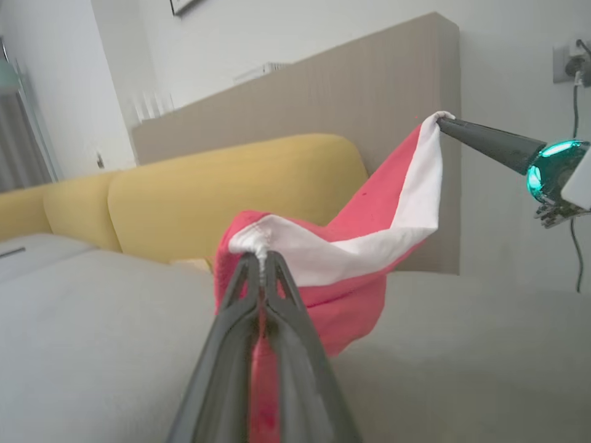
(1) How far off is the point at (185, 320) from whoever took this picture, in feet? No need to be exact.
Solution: about 2 feet
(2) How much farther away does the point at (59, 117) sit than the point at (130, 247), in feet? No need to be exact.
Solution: about 3 feet
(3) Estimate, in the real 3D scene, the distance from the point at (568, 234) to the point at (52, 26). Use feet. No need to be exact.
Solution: about 9 feet
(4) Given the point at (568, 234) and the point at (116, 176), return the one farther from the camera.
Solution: the point at (116, 176)
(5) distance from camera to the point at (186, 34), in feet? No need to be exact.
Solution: about 5 feet
